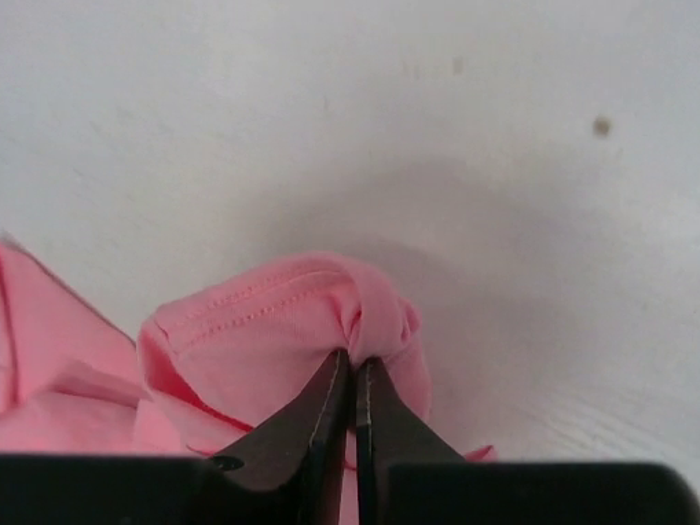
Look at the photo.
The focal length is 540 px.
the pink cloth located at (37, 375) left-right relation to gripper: Left.
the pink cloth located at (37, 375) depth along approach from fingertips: 6.0 centimetres.
